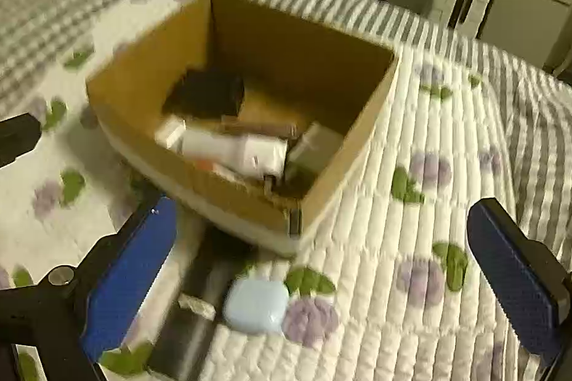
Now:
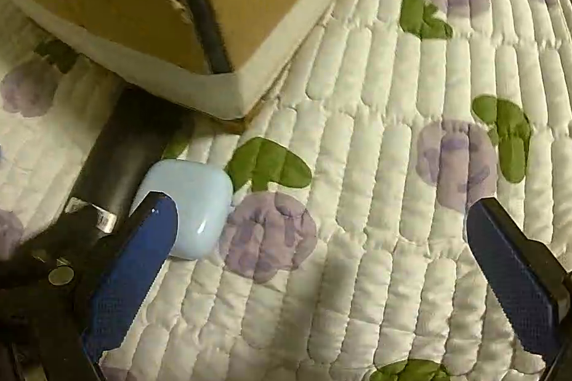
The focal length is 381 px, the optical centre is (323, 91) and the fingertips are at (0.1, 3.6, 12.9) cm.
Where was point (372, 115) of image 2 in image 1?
[371, 253]
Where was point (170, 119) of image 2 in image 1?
[241, 249]
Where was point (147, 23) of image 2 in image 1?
[252, 209]
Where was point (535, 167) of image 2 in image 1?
[468, 284]
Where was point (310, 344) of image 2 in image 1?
[334, 380]
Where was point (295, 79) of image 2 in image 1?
[324, 229]
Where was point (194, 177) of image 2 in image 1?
[267, 288]
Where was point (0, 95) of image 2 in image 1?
[111, 219]
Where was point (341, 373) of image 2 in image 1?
out of view
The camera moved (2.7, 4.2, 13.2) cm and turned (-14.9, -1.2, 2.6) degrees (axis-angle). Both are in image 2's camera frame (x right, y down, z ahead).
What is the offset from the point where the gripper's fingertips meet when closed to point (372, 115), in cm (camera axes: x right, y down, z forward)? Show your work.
In image 1: (371, 253)
Lens distortion: too large to triangulate
Estimated depth: about 19.0 cm
Right of the camera = (x - centre x) * depth / focal length = (372 - 323) * 19.0 / 381 = 2.4 cm
Down from the camera = (y - centre y) * depth / focal length = (115 - 91) * 19.0 / 381 = 1.2 cm
Offset = (right, down, depth) - fingertips = (2.4, 1.2, 19.0) - (0.1, 3.6, 12.9) = (2.3, -2.4, 6.1) cm
Between the fingers? no
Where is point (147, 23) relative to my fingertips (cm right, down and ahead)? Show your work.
In image 1: (252, 209)
Lens distortion: too large to triangulate
Estimated depth: about 12.2 cm
Right of the camera: about -6.2 cm
Down from the camera: about -2.4 cm
Offset = (right, down, depth) - fingertips = (-6.2, -2.4, 12.2) - (0.1, 3.6, 12.9) = (-6.3, -6.0, -0.7) cm
Between the fingers? no
